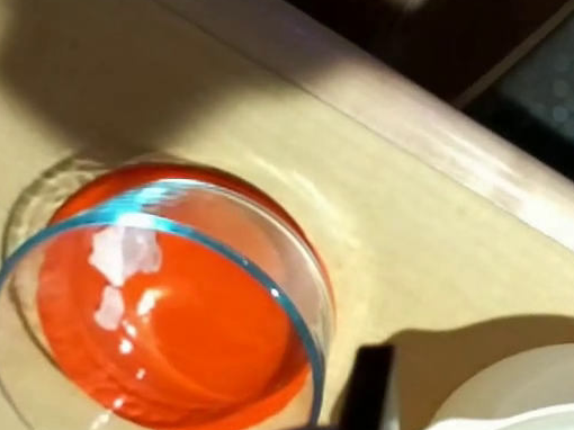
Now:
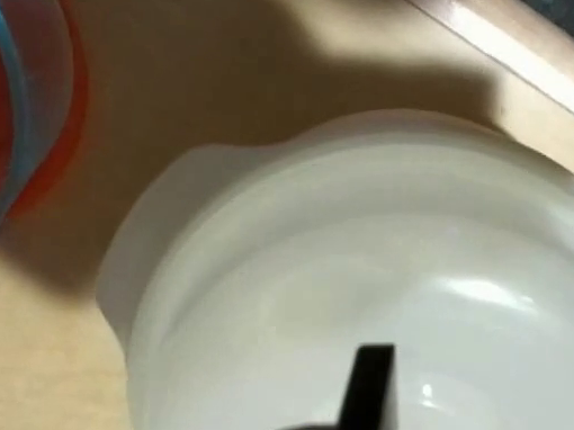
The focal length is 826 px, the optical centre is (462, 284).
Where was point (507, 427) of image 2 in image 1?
out of view
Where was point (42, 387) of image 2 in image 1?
out of view
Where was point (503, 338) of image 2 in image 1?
out of view
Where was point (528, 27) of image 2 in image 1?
out of view
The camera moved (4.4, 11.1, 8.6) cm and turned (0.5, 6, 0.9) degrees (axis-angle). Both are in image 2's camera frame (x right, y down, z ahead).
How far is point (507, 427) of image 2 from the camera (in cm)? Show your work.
Match in image 1: out of view, so can't triangulate
Estimated depth: about 27.0 cm
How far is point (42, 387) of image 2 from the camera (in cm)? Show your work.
Match in image 1: out of view, so can't triangulate
Estimated depth: about 40.4 cm
